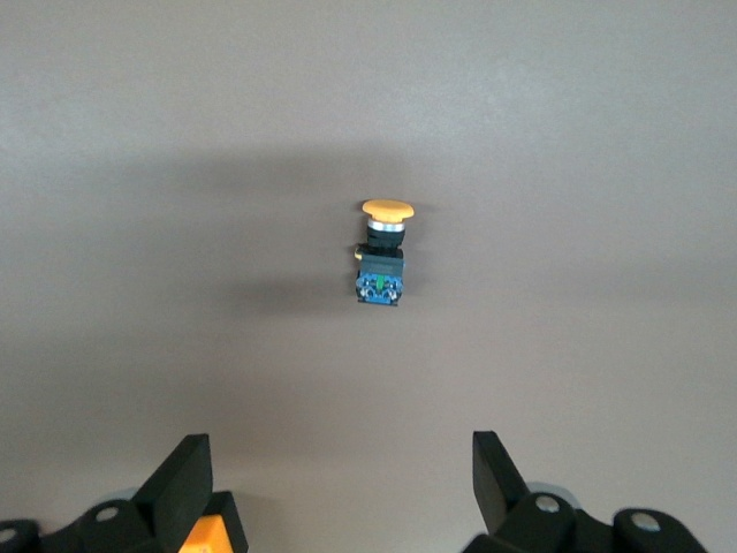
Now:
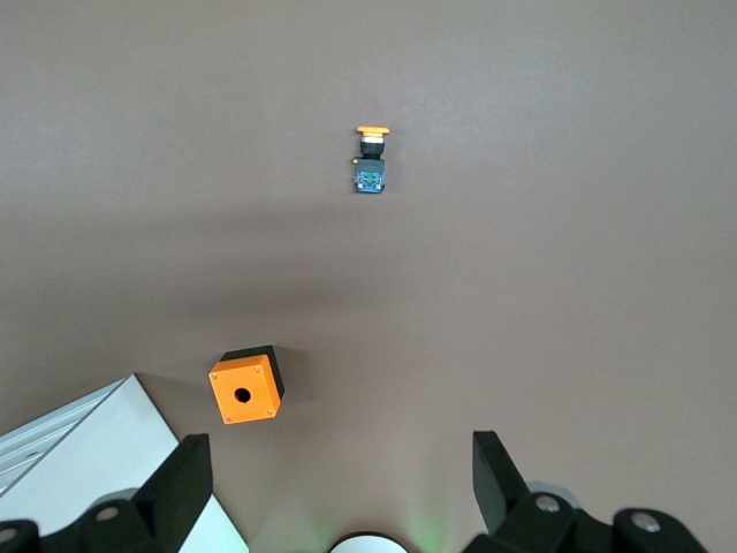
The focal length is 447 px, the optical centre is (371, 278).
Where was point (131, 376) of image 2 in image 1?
hidden
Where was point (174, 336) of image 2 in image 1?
[91, 476]
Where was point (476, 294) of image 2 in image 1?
[523, 436]
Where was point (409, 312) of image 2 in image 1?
[426, 457]
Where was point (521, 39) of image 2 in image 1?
[626, 78]
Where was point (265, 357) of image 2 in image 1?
[218, 521]
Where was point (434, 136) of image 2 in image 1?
[480, 219]
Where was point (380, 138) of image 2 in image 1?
[398, 225]
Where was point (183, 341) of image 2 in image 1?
[104, 482]
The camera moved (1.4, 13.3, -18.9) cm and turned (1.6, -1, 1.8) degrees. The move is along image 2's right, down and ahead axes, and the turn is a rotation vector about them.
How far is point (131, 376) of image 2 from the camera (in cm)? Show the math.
In image 1: hidden, so can't triangulate
Depth ~ 63.2 cm
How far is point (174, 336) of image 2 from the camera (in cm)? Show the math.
In image 1: (91, 476)
Lens distortion: small
With the camera's turn undone = (91, 476) rotated by (-1.6, 1, -1.8) degrees = (105, 498)
Parallax in y = 498 - 336 = 162 px
Pixels from centre = 498 - 278 = 220 px
Depth = (focal length * move down - pixels from centre * move ahead) / parallax = (447 * 13.3 - 220 * (-18.9)) / 162 = (5945.1 - (-4158)) / 162 = 10103.1 / 162 = 62.4 cm
